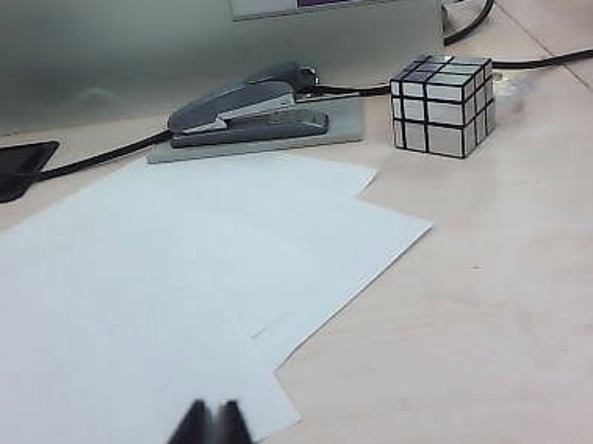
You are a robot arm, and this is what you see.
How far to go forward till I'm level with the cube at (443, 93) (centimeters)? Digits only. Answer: 39.1
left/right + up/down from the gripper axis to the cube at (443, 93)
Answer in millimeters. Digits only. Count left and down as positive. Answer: (-118, 160)
